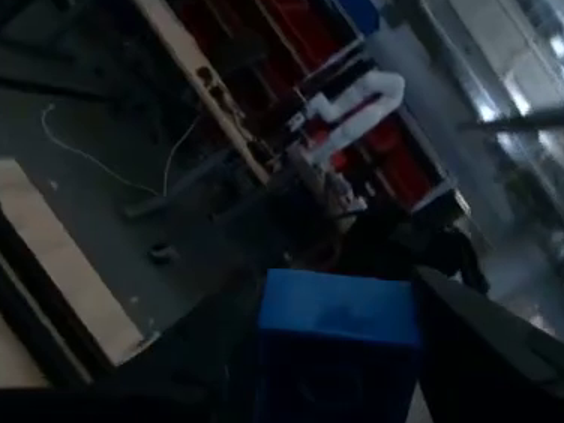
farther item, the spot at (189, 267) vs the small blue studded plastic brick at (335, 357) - the spot at (189, 267)
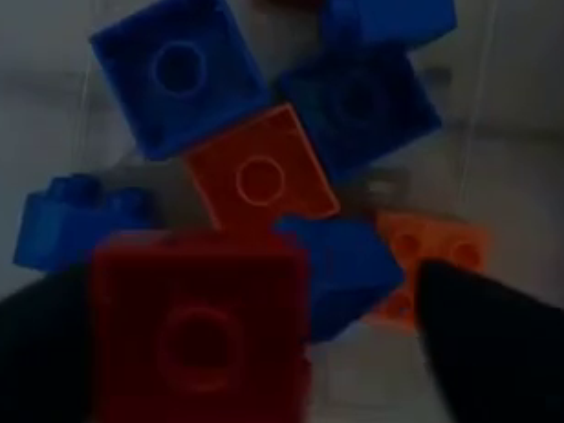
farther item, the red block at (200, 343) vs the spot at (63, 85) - the spot at (63, 85)
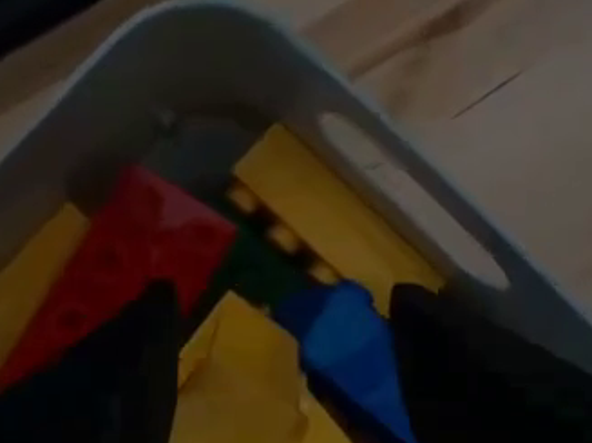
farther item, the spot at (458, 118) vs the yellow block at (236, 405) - the spot at (458, 118)
